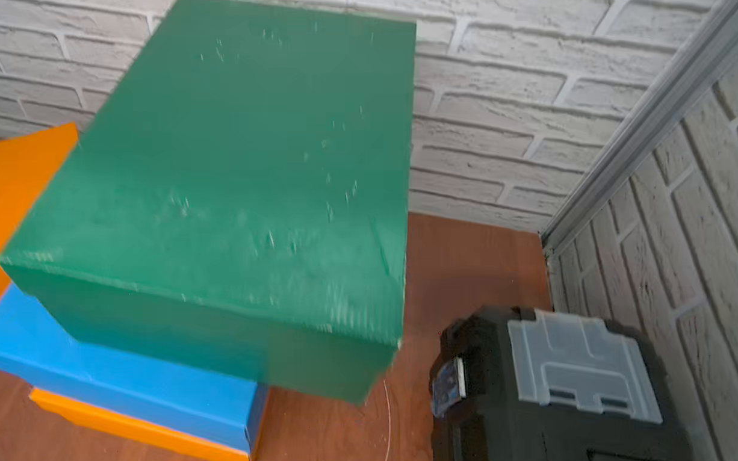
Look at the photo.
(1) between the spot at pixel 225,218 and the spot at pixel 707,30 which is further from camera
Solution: the spot at pixel 707,30
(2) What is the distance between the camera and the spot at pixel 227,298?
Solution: 22.3 centimetres
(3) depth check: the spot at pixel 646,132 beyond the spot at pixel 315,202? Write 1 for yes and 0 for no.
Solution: 1
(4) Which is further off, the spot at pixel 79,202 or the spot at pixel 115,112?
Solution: the spot at pixel 115,112
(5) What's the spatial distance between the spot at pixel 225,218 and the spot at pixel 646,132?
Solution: 60.1 centimetres
